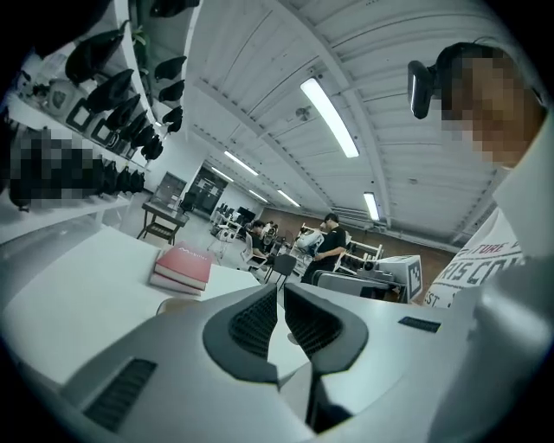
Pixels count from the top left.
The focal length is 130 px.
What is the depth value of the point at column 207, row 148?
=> It's 4096 millimeters away.
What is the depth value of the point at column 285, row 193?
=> It's 4530 millimeters away.
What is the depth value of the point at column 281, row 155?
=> It's 2774 millimeters away.
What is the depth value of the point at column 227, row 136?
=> It's 3148 millimeters away.
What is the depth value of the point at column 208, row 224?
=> It's 4755 millimeters away.
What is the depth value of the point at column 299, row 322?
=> It's 79 millimeters away.
